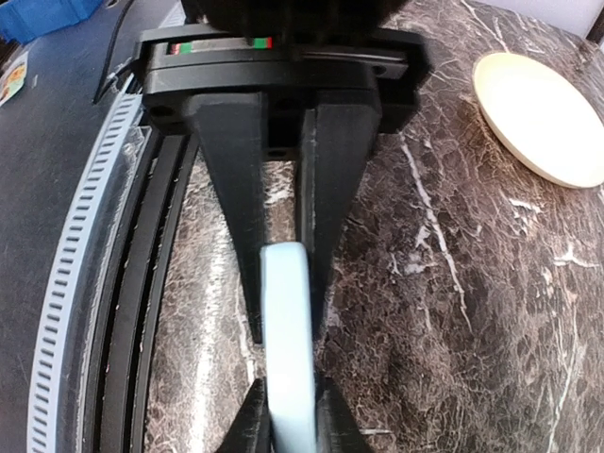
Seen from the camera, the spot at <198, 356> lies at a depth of 0.218 m.
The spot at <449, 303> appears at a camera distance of 0.225 m.
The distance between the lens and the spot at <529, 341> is 0.207 m.
